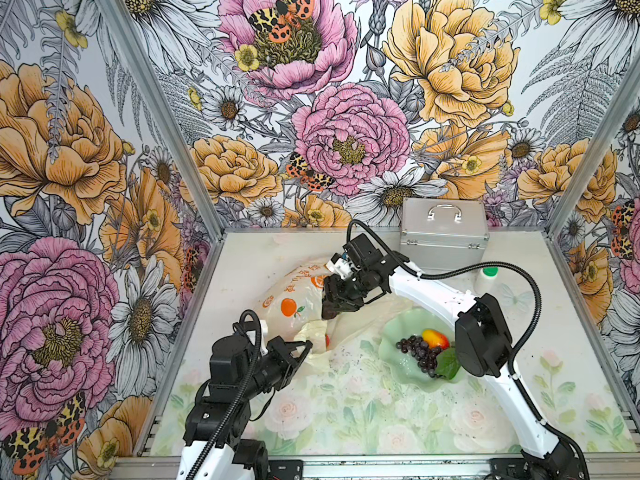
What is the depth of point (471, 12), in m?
0.80
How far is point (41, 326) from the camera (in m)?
0.60
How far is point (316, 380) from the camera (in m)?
0.89
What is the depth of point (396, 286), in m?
0.72
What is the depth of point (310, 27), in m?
0.82
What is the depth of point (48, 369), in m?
0.62
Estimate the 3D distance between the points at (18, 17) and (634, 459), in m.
1.45
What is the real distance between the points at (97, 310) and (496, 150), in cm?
108.8
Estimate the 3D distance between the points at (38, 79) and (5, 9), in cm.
9.8
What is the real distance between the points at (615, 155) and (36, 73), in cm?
130.3
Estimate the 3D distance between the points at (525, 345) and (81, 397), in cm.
83.9
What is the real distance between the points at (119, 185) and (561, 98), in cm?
111.6
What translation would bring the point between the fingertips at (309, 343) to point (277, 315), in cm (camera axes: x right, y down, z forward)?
-8.5, -5.2, 5.7
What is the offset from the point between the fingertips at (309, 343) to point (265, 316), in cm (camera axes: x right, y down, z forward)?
-11.3, -5.0, 5.5
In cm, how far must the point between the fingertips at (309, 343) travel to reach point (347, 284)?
16.3
